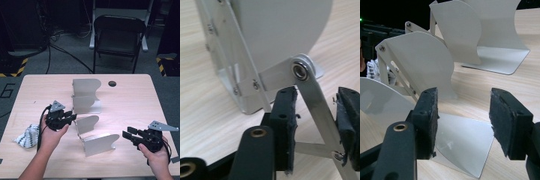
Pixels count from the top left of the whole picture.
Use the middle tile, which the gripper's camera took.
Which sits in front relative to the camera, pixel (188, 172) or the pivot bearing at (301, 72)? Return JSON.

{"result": "pixel (188, 172)"}

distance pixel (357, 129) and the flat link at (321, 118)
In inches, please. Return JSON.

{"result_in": 0.8}

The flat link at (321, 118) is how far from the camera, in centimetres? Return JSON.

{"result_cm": 8.9}

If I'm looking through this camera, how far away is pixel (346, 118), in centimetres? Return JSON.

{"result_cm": 8.4}

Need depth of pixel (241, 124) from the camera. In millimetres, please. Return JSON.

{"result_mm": 235}

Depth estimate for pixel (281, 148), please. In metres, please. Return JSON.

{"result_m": 0.078}

